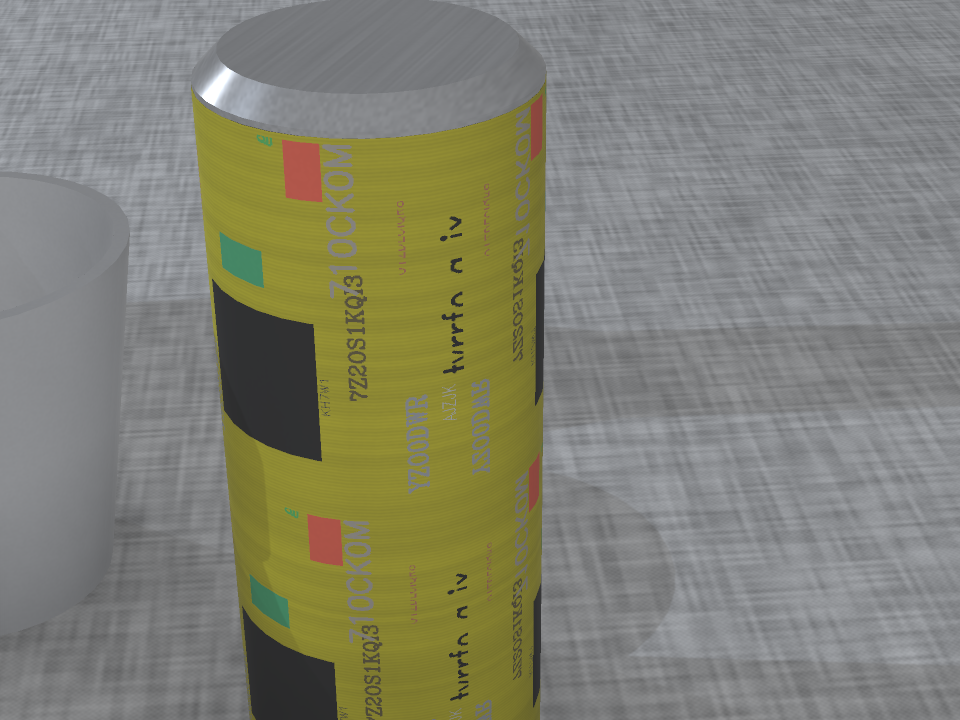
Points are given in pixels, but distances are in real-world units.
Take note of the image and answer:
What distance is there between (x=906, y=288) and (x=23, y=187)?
24.7 cm

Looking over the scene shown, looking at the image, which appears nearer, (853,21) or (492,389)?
(492,389)

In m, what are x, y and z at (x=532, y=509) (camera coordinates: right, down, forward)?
(0.009, 0.025, 0.286)

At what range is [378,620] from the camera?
27.6 centimetres

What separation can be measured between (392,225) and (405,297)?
0.012 meters

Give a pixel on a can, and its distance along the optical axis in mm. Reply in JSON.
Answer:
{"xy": [380, 354], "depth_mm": 253}

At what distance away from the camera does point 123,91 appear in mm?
633

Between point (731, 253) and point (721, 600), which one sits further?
point (731, 253)

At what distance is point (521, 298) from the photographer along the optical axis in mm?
262

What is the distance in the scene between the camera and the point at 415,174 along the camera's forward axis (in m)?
0.240

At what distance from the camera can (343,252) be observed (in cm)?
24.5

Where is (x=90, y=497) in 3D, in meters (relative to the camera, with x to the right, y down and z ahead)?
(-0.079, 0.028, 0.349)

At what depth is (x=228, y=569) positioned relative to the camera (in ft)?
1.213

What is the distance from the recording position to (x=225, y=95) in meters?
0.245

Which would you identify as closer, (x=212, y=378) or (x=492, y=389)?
(x=492, y=389)

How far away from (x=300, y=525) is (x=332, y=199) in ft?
0.187

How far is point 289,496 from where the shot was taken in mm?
269

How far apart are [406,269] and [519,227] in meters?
0.020
